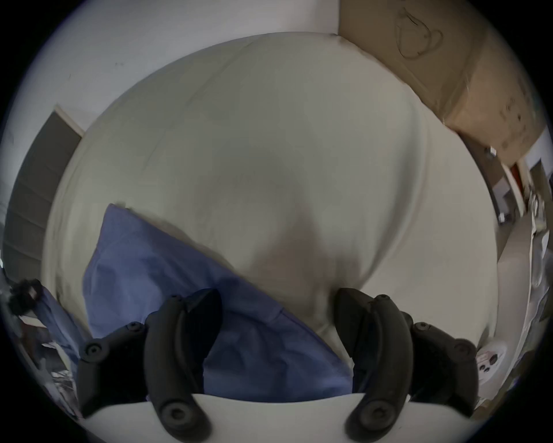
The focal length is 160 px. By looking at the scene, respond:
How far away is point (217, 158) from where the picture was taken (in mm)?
109

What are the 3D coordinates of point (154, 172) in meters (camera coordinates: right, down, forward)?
(-0.110, -0.045, 0.117)

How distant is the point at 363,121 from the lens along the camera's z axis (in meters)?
0.106

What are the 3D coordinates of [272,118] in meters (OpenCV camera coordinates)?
(-0.003, -0.083, 0.116)

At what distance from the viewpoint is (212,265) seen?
0.303ft

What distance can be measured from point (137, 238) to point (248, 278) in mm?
96

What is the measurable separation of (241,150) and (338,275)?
0.102 metres

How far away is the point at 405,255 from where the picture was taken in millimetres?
74

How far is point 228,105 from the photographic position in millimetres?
131

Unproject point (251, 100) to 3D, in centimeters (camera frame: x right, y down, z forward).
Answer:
(-2.4, -11.6, 12.9)

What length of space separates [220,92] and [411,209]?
0.709 ft

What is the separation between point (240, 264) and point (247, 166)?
62 mm

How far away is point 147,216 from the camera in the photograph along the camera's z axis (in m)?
0.103

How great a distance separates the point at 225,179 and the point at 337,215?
73 millimetres

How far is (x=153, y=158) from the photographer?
0.124 meters

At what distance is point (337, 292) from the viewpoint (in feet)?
0.243

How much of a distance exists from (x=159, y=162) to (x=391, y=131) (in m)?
0.206

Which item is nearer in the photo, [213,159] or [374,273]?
[374,273]

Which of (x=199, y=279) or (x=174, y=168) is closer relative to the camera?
(x=199, y=279)

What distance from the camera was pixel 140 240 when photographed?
9.7 cm

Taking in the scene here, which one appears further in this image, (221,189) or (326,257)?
(221,189)
